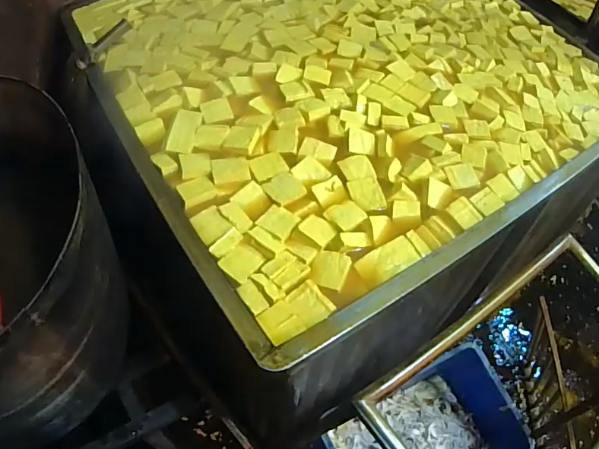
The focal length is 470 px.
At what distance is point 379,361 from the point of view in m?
0.994

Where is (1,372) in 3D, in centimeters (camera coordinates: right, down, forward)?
(-37.0, 17.6, 47.2)

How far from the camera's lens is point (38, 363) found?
0.525 meters

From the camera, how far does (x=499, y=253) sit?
103.0 cm

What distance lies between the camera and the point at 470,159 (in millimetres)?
805

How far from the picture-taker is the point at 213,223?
0.681 m

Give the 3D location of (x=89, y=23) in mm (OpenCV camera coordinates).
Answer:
(-516, -492, 988)

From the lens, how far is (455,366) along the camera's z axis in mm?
1168

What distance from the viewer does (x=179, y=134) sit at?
78.2 centimetres

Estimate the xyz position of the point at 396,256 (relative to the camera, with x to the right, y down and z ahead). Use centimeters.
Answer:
(14.0, 4.6, 67.0)

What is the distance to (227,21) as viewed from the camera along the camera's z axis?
1.008 meters

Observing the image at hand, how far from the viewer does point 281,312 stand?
0.607 m
